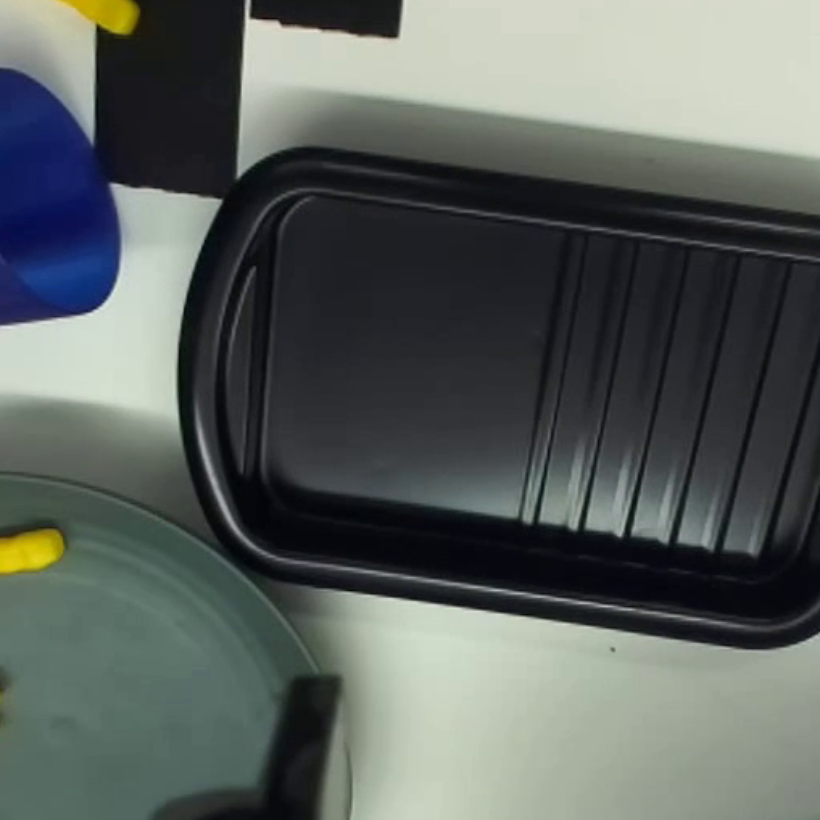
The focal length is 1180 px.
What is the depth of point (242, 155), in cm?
40.7
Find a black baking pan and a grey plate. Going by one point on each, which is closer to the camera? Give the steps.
Black baking pan: pixel (563, 395), depth ≈ 42.3 cm
Grey plate: pixel (140, 653), depth ≈ 48.0 cm
Compare the depths: 42.3 < 48.0
Answer: black baking pan
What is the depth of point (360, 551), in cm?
43.6
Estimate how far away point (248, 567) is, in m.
0.440
